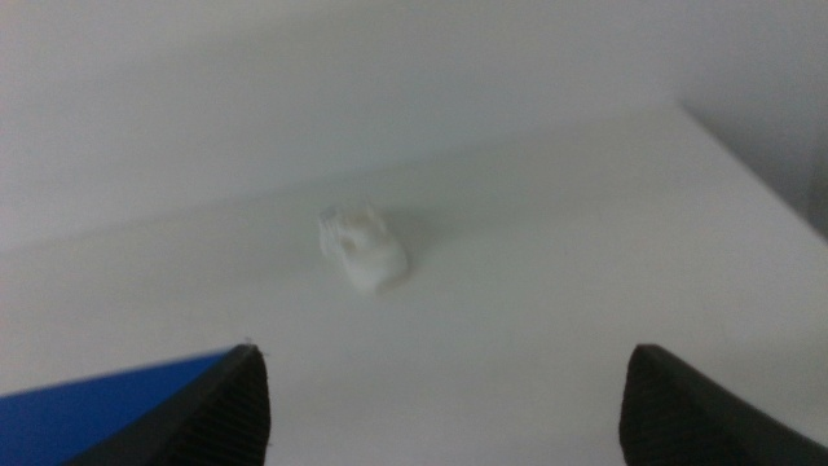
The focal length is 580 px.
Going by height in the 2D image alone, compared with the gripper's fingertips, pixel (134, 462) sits lower.
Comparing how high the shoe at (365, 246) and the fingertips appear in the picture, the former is higher.
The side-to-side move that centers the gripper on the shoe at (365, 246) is 1.7 in to the left.
